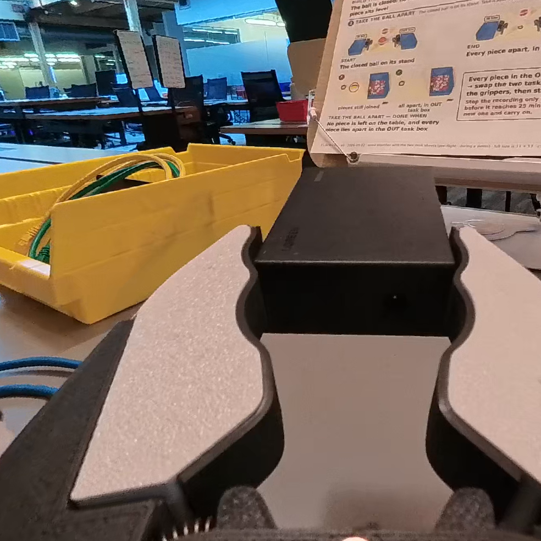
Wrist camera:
> Between the black switch @ (356, 227) and the point at (366, 490), which is nearer the lens?
The black switch @ (356, 227).
> what depth is the yellow bin @ (148, 244) at
I need it in m. A rough figure will do.
Approximately 0.41 meters.
> Looking at this photo, what's the depth of the point at (370, 480) in m? A rough figure will do.
Approximately 0.20 meters.
> please estimate depth for the point at (398, 114)
I need it in m. A rough figure will do.
Approximately 0.40 meters.
> In this image, is the point at (126, 365) over 0.051 meters away from the camera? Reply YES or NO.
YES.
> In this picture, how far from the camera is the point at (65, 308) in m? A rough figure will do.
Approximately 0.39 meters.
> Distance of the point at (491, 270) from the lens in m? A rough figure will do.
Approximately 0.10 meters.
> Depth reading at the point at (441, 128) in m? A rough figure will do.
Approximately 0.37 meters.
